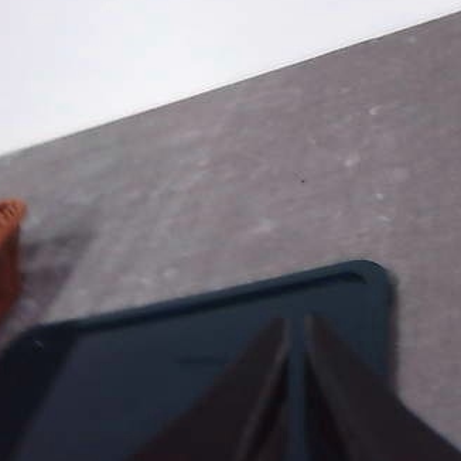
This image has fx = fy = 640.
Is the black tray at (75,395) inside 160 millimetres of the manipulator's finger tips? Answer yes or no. no
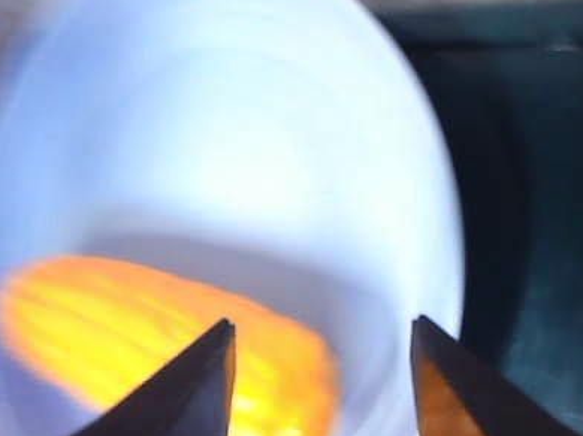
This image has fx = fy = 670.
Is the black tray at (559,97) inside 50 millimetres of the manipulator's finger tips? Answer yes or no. no
